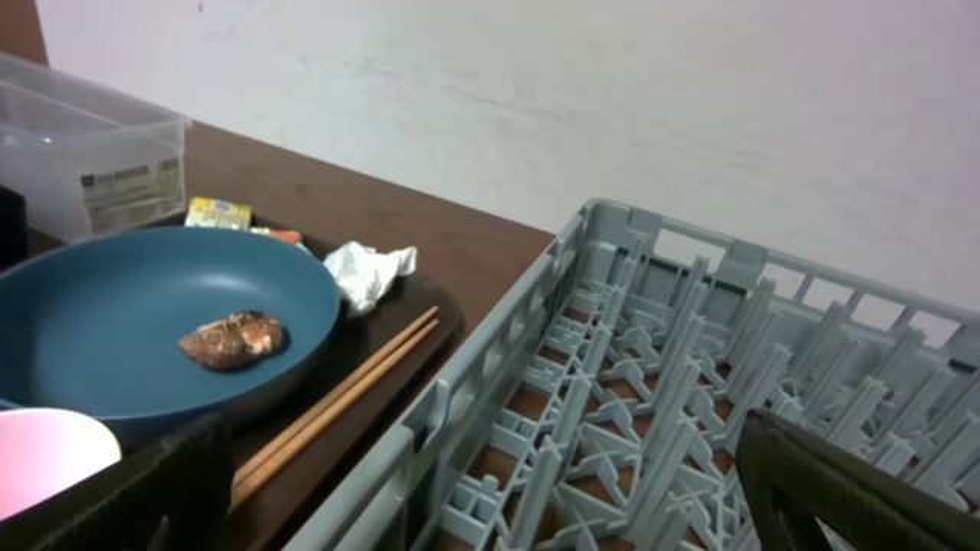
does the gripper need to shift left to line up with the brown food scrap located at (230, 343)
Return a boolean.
true
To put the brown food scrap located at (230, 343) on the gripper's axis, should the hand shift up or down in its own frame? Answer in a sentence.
In the tool frame, pointing straight at the brown food scrap located at (230, 343) requires the gripper to move down.
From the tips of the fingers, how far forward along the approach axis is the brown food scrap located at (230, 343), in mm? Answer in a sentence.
The approach depth from the fingertips to the brown food scrap located at (230, 343) is about 195 millimetres.
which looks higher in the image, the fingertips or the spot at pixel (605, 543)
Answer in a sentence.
The fingertips are higher in the image.
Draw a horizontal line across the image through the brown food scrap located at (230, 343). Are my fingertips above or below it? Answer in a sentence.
The fingertips appear below the brown food scrap located at (230, 343) in the image.
